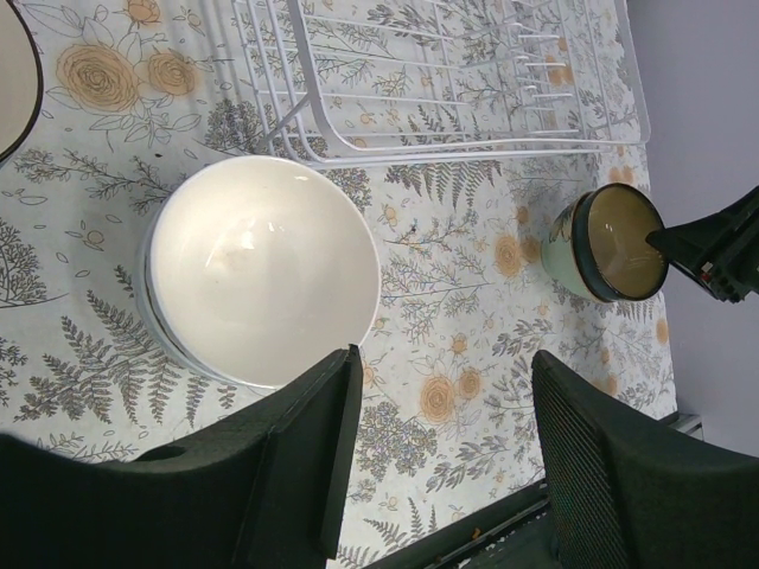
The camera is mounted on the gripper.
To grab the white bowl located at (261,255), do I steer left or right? Left.
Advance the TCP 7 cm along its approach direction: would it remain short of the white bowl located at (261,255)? Yes.
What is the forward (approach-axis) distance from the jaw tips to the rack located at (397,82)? 0.348 m.
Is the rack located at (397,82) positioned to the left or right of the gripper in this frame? Left.
